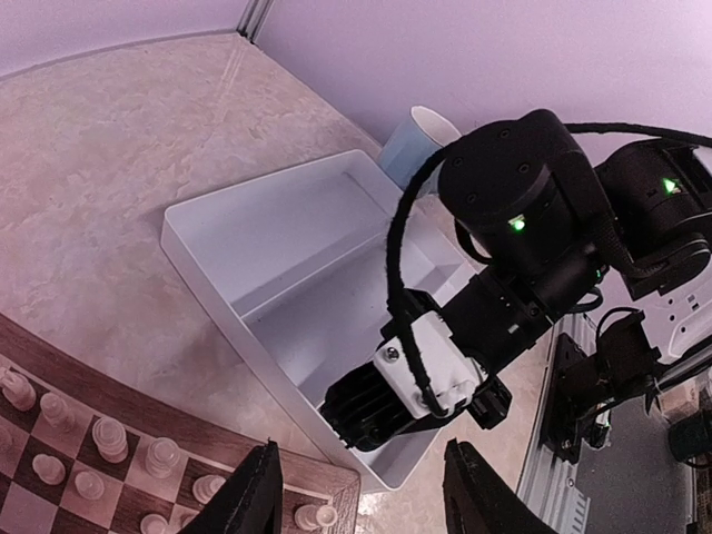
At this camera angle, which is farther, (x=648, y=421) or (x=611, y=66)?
(x=648, y=421)

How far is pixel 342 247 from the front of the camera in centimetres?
39.8

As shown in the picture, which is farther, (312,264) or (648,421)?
(648,421)

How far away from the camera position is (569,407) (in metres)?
0.418

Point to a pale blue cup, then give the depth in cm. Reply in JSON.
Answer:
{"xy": [414, 136], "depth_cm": 41.2}

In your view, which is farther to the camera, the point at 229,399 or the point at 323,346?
the point at 323,346

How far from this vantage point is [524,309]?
20.5 centimetres

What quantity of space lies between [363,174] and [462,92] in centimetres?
22.7

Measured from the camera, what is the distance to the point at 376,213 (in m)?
0.460

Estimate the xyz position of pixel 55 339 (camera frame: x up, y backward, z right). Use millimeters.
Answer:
(-49, -207, -203)

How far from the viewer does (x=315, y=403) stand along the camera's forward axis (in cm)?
28.5

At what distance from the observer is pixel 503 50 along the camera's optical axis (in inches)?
18.77

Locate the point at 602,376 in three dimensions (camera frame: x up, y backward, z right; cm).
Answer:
(-13.0, -39.4, 29.2)

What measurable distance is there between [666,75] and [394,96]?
0.425 metres

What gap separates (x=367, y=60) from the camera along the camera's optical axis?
0.584m

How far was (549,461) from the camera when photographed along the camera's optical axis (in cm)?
36.8

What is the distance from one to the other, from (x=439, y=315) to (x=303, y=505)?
0.145 meters

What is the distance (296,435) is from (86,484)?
5.96 inches
